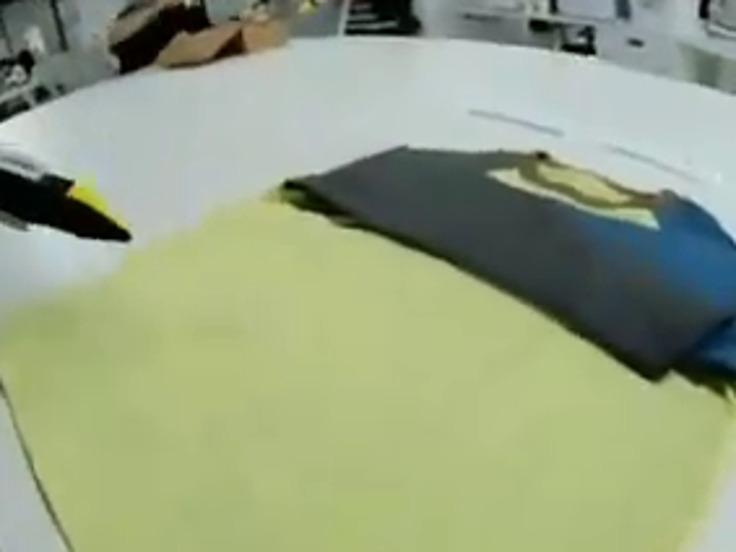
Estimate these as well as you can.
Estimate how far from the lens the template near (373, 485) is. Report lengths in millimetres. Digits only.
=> 182
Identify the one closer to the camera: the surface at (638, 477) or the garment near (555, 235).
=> surface at (638, 477)
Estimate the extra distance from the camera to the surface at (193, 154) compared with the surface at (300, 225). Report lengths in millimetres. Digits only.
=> 209
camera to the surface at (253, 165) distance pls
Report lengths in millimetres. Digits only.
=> 506
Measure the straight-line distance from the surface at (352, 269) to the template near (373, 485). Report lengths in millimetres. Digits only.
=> 148
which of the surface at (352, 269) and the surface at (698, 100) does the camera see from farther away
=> surface at (698, 100)
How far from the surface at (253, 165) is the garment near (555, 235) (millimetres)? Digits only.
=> 299
